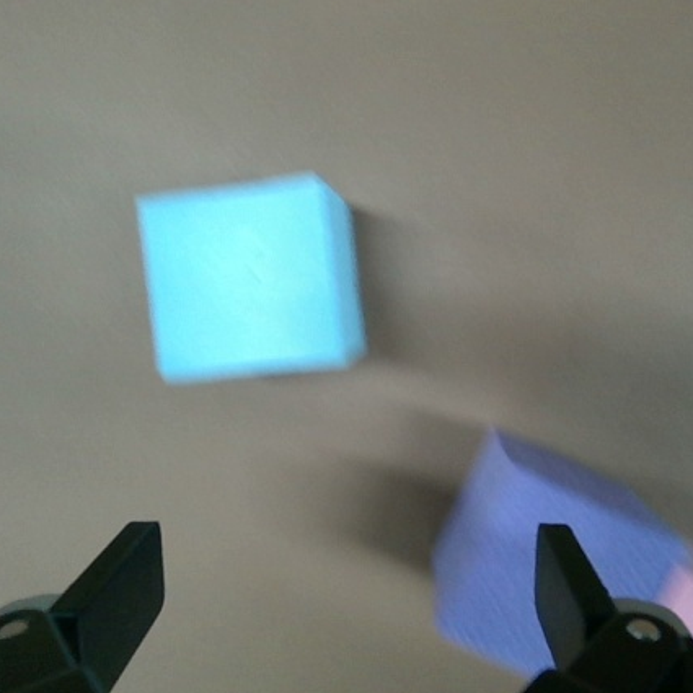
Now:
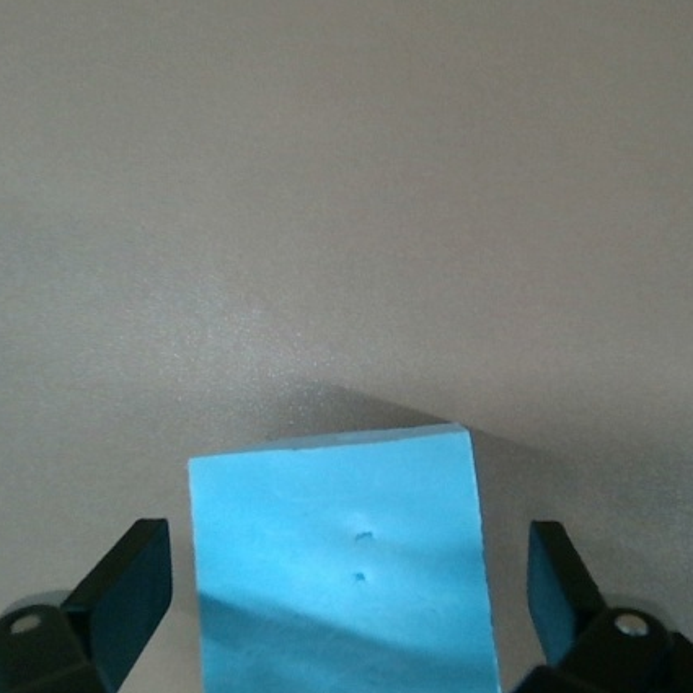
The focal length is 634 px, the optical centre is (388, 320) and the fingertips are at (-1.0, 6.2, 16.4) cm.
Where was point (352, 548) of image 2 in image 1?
[253, 261]
